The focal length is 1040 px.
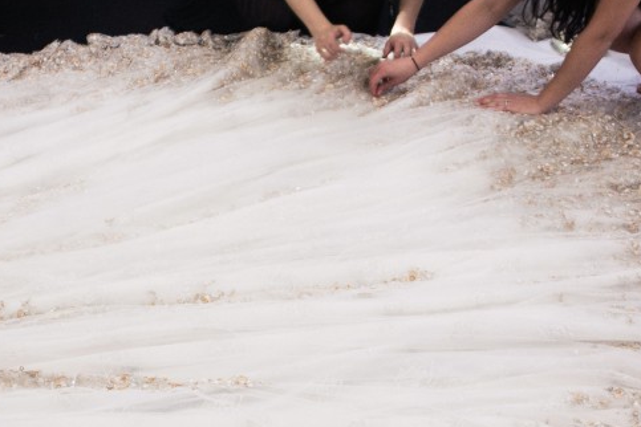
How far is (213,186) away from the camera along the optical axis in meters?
2.07

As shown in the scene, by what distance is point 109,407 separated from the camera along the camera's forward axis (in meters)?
1.44

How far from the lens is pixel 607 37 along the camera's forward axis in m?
2.42

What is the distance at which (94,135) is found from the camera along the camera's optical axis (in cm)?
224

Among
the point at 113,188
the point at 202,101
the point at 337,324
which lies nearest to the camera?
the point at 337,324

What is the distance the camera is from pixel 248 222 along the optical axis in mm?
1956

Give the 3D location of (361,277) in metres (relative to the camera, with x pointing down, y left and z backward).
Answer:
(0.11, -0.07, -1.84)

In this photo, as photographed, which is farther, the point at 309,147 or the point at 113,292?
the point at 309,147

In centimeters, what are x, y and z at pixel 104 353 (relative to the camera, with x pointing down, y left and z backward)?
(21, 33, -156)

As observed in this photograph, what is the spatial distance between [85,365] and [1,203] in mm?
570

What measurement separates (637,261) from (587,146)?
45cm

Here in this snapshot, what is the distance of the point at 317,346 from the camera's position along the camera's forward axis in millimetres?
1625

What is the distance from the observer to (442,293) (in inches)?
70.1

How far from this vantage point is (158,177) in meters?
2.08

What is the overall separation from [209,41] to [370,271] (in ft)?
3.72

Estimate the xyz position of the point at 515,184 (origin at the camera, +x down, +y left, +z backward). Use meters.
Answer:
(-0.05, -0.39, -2.19)

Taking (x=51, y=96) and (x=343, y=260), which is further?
(x=51, y=96)

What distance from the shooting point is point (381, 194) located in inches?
82.4

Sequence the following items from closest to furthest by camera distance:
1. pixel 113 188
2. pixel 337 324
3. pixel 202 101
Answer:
pixel 337 324
pixel 113 188
pixel 202 101

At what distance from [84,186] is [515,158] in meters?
0.91

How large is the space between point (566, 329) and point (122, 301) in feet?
2.38

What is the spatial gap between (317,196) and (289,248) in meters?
0.20
